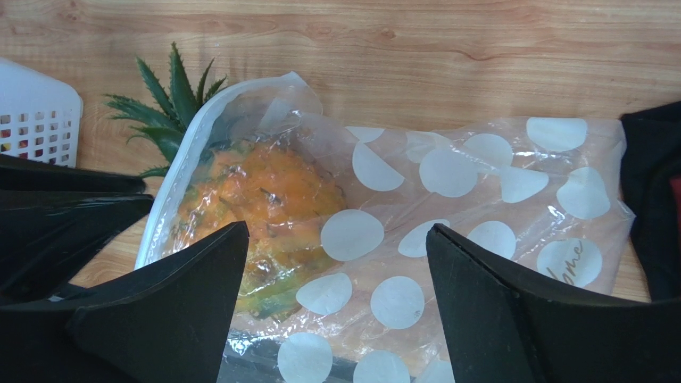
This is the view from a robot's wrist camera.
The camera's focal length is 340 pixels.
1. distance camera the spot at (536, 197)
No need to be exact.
From the lens, the spot at (536, 197) is about 22 cm away.
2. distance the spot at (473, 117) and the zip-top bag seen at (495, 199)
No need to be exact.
The 3D distance between the spot at (473, 117) and the zip-top bag seen at (495, 199) comes to 6 cm.
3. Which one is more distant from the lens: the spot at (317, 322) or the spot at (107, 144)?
Depth comparison of the spot at (317, 322) and the spot at (107, 144): the farther is the spot at (107, 144).
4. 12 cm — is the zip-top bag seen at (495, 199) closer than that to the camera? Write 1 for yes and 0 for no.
0
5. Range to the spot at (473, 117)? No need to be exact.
The depth of the spot at (473, 117) is 23 cm.
